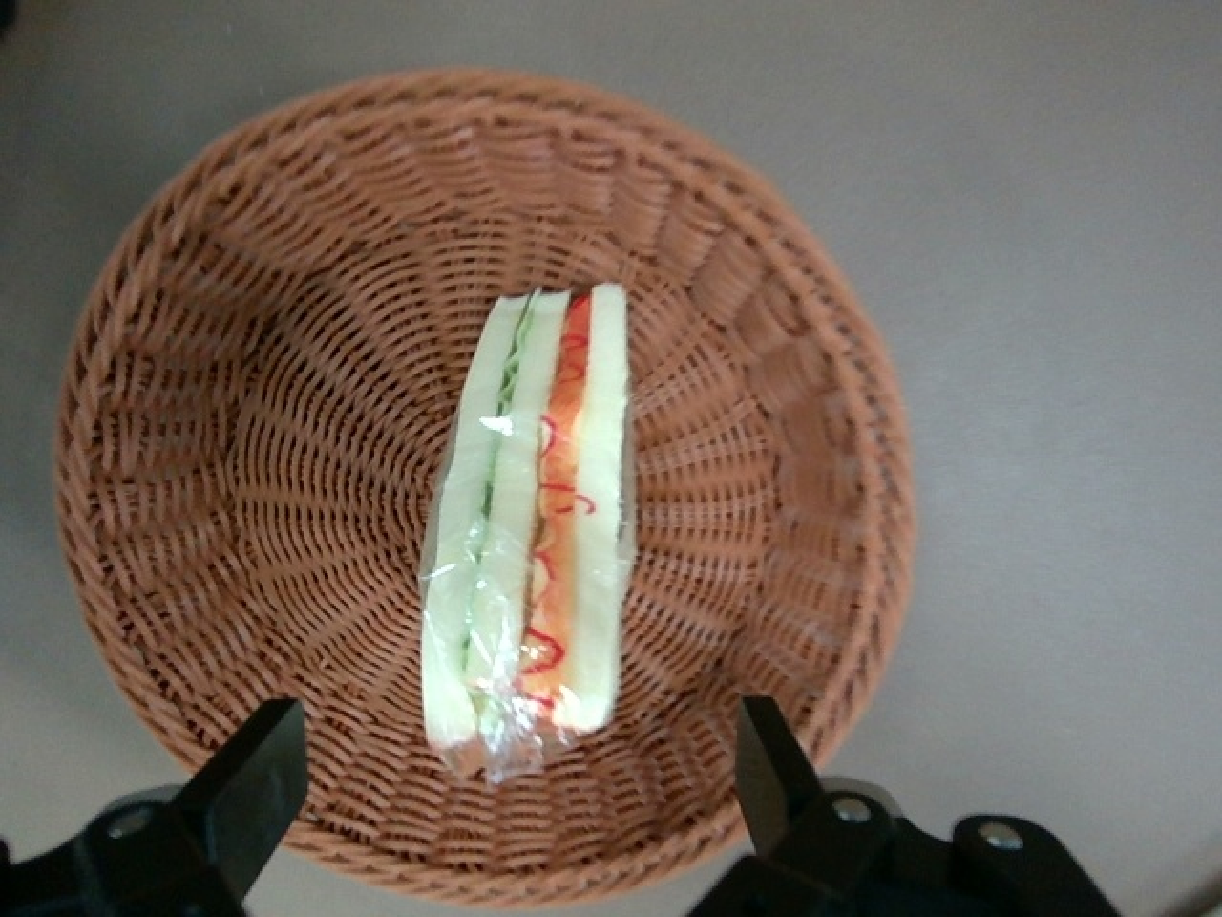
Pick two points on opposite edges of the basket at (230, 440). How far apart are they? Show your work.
Actual size ~ 28.9 cm
Edges: (56, 489), (911, 489)
Size in the image = 911 - 56 = 855 px
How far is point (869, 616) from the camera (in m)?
0.242
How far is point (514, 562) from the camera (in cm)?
19.3
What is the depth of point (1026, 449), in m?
0.286
